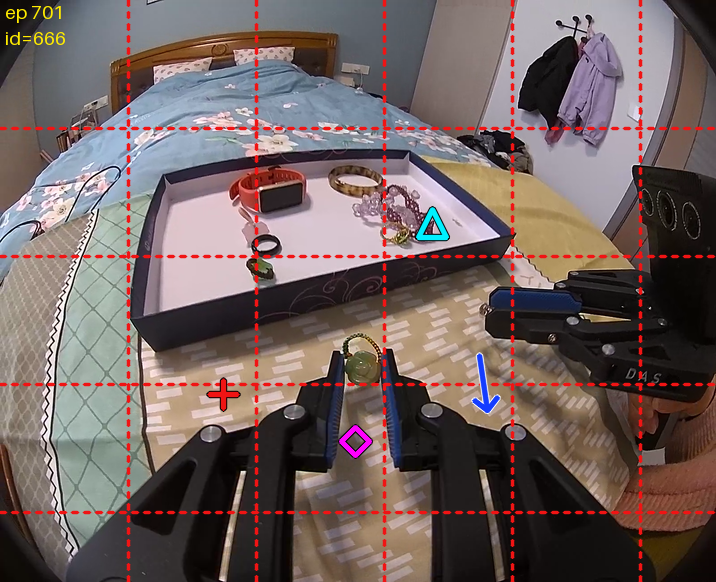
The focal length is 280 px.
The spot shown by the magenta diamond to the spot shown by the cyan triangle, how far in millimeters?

195 mm

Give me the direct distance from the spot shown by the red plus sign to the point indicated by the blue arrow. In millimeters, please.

147 mm

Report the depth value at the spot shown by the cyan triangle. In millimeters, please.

244 mm

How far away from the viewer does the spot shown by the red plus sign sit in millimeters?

121 mm

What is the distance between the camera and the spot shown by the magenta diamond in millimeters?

119 mm

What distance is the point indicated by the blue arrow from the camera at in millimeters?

140 mm

